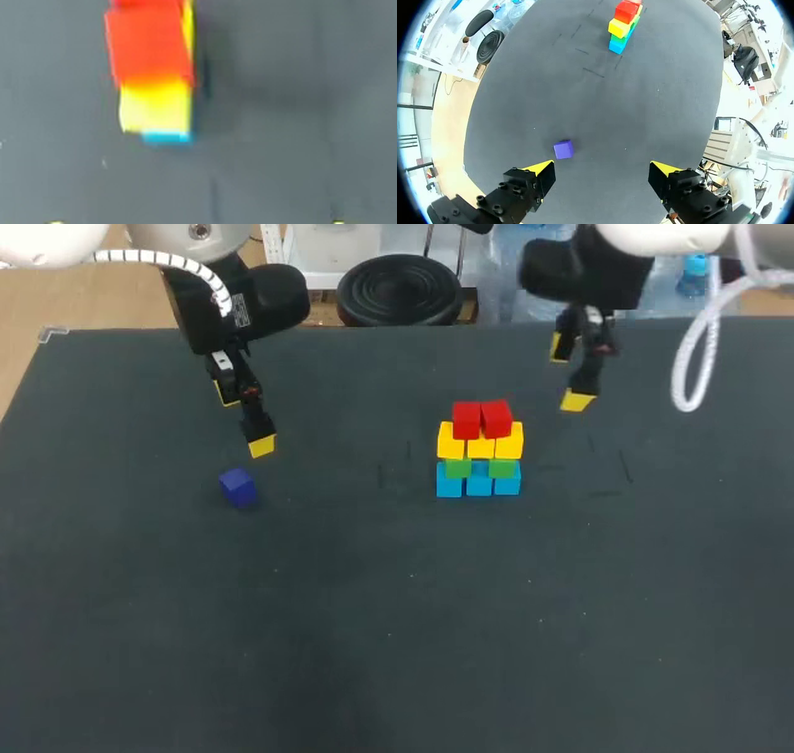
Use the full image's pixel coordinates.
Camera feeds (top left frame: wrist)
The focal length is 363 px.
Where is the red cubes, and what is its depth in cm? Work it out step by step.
Location: (151, 12)
Edges: (109, 48), (188, 44)
Span in the image = √((188 - 109)² + (48 - 44)²) = 79 px
True span ≈ 3.2 cm
Depth = focal length · true span / span in the image = 363 · 3.2 / 79 = 14.7 cm
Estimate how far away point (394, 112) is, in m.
0.25
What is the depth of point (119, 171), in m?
0.25
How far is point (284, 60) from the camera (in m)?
0.26
